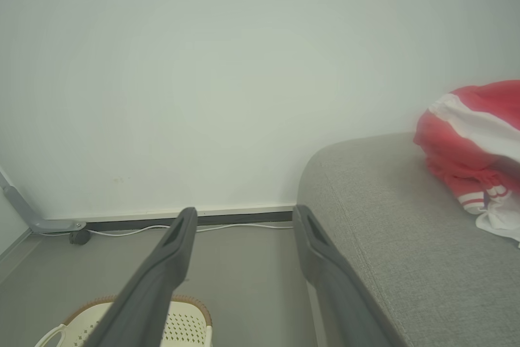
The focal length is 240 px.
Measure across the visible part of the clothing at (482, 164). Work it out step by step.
True span ≈ 14.8 cm
Endpoints: (482, 86), (482, 229)
Span in the image = 229 − 86 = 143 px
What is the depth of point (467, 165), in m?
0.230
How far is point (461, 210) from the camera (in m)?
0.264
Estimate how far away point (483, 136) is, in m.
0.207
